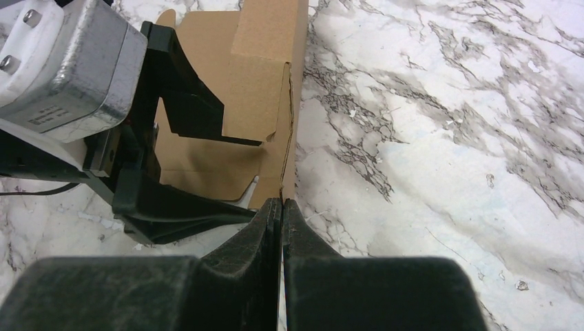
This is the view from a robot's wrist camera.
Is the gripper currently to the right of the paper box @ x=259, y=76, so that it must move left? -> Yes.
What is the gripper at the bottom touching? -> It is at the edge of a brown cardboard box and seems to be pinching it.
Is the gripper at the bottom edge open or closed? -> Nearly closed
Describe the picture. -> Black gripper fingers at the bottom meet the edge of a brown cardboard box on a white and grey marble-patterned surface, with another black and silver gripper at the left.
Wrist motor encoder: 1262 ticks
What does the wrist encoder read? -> 1262 ticks
